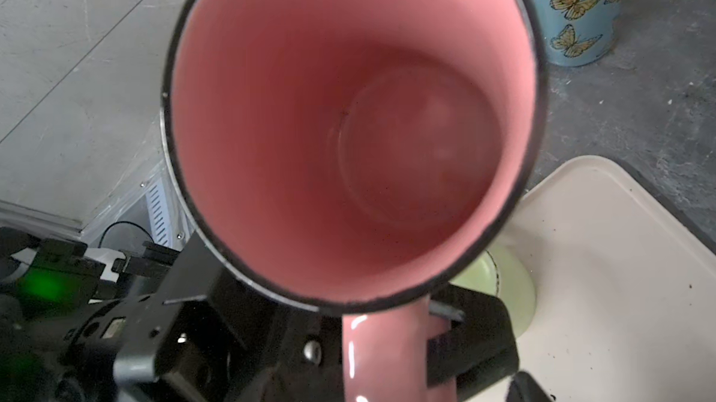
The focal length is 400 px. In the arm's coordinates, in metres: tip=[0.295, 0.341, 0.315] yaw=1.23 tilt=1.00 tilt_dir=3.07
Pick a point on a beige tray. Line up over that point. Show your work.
Beige tray: at (656, 345)
Where the gripper would land: (387, 388)
Error right in the image ≈ 0.099 m
Error up in the image ≈ 0.022 m
Image right, in the arm's axes = (cos(yaw), sin(yaw)) = (cos(1.23), sin(1.23)) = (0.334, 0.942)
Image up, in the arm's axes = (-sin(yaw), cos(yaw)) = (-0.942, 0.334)
Move = error right × image right + error up × image up = 0.099 × (0.334, 0.942) + 0.022 × (-0.942, 0.334) = (0.012, 0.101) m
New position = tip + move = (0.295, 0.341) + (0.012, 0.101) = (0.307, 0.442) m
Distance to move = √(0.012² + 0.101²) = 0.102 m
Lined up already (within 0.02 m)? 0.102 ≥ 0.02, so no
